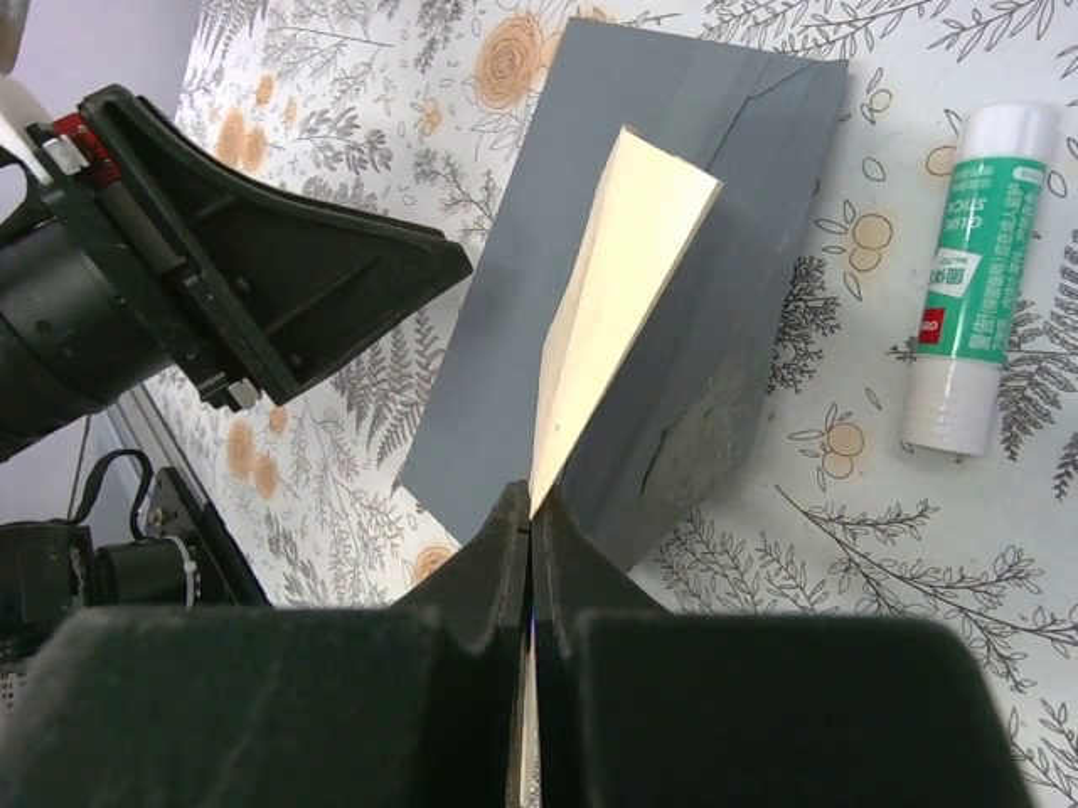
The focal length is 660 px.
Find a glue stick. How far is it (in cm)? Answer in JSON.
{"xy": [1008, 138], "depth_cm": 15.2}
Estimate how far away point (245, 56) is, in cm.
45.8
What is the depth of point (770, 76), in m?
0.209
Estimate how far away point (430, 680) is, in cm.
3.3
